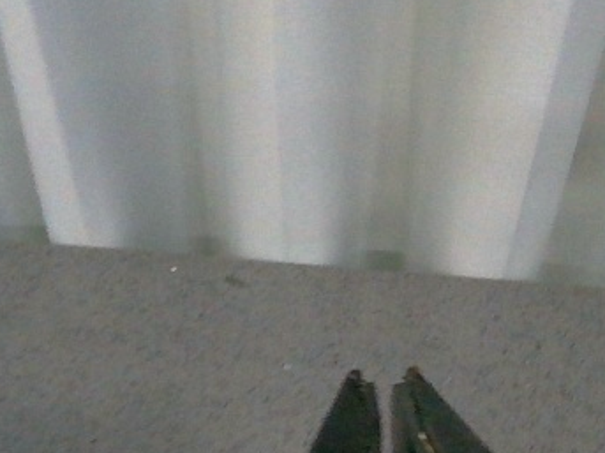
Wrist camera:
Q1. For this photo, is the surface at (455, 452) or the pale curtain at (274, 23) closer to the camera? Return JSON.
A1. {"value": "surface at (455, 452)"}

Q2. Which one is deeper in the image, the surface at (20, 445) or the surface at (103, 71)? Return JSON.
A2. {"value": "surface at (103, 71)"}

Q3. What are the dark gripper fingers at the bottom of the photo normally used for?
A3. Grasping and holding objects

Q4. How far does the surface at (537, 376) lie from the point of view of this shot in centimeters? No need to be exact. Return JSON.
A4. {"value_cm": 41}

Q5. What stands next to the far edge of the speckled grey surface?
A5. A pale, curtain-like sheet with vertical folds is next to its far edge.

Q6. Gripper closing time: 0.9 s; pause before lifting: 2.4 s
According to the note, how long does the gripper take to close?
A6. The gripper takes 0.9 s to close.

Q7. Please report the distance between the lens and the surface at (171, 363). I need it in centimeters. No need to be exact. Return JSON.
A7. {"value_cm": 41}

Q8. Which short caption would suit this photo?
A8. Dark gripper fingers reach over a speckled grey surface in front of pale vertical folds.

